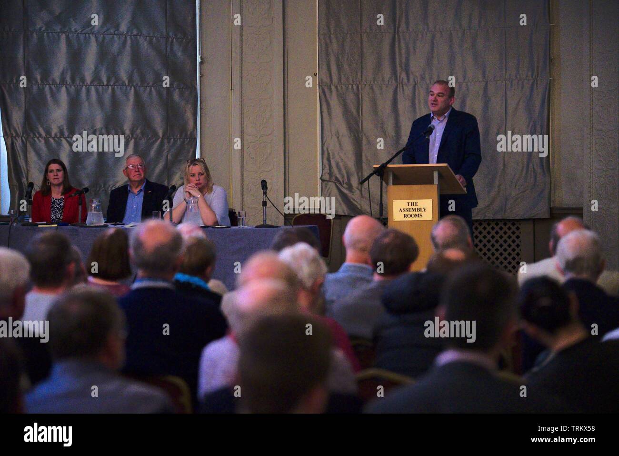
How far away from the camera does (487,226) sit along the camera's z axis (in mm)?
15125

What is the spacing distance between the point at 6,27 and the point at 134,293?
10.7 meters

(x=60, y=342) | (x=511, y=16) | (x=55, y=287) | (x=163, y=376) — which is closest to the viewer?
(x=60, y=342)

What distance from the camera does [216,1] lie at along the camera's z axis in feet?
51.4

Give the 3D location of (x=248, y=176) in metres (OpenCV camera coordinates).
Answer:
(-0.64, -0.55, 15.55)

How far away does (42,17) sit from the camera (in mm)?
15156

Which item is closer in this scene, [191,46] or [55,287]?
[55,287]

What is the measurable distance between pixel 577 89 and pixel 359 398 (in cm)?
1149

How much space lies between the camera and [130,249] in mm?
5508

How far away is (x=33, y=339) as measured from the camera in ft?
14.1

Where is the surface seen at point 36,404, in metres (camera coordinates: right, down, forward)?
(-0.57, 0.37, 3.09)

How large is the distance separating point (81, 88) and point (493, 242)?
180 inches

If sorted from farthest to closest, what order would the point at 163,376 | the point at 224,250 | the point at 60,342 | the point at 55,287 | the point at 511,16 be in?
the point at 511,16 > the point at 224,250 > the point at 55,287 > the point at 163,376 > the point at 60,342

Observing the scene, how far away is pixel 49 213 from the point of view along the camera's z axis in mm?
12336

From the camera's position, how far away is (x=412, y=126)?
13695mm

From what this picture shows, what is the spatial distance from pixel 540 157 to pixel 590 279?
9552 millimetres

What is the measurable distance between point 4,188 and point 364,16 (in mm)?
4151

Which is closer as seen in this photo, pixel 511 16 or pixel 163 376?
pixel 163 376

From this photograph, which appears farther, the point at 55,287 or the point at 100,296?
the point at 55,287

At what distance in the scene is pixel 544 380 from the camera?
3.72 meters

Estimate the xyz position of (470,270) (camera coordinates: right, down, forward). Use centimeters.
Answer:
(35, 9, 318)

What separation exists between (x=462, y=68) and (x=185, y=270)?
9346mm

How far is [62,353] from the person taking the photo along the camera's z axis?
124 inches
